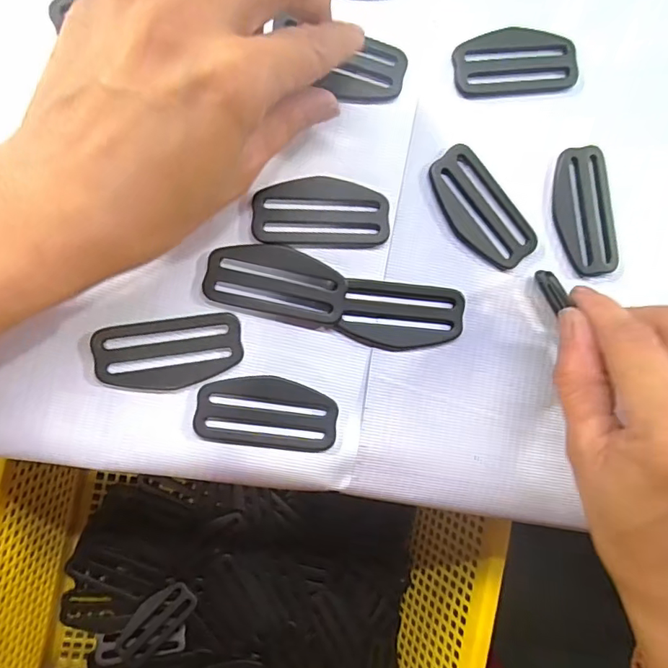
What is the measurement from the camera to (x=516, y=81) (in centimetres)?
22.8

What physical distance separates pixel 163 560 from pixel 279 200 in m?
0.285

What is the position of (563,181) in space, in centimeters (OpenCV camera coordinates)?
(10.7, -7.1, 23.2)

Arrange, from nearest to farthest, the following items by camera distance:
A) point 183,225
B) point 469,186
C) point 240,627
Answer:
point 183,225
point 469,186
point 240,627

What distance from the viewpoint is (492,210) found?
228 millimetres

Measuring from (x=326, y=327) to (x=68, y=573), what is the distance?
0.931ft

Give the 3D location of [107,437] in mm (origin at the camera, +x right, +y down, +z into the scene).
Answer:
(-93, 43, 205)

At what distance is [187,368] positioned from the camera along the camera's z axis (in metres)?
0.210

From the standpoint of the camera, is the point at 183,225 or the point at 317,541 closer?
the point at 183,225

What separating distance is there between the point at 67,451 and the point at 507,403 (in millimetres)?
192

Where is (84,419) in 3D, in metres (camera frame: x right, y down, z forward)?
(-0.102, 0.035, 0.204)

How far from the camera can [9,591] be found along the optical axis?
0.953ft

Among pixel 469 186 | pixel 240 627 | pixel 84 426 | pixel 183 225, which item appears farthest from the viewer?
pixel 240 627

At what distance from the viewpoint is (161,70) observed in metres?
0.134

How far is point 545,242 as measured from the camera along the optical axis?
0.232 m

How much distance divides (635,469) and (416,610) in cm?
27.0

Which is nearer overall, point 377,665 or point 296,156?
point 296,156

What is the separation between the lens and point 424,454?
8.75 inches

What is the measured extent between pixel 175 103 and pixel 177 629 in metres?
0.360

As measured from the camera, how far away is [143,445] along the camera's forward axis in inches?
8.15

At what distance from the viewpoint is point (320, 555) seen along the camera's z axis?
0.376 meters

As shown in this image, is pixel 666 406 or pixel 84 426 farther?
pixel 84 426

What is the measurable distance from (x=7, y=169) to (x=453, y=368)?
181 mm
